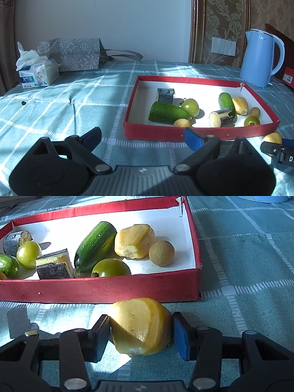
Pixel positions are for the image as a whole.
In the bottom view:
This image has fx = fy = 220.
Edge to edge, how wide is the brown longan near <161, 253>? roughly 1.1 inches
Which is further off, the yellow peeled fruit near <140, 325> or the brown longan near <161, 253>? the brown longan
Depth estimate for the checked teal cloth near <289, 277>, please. roughly 7.7 inches
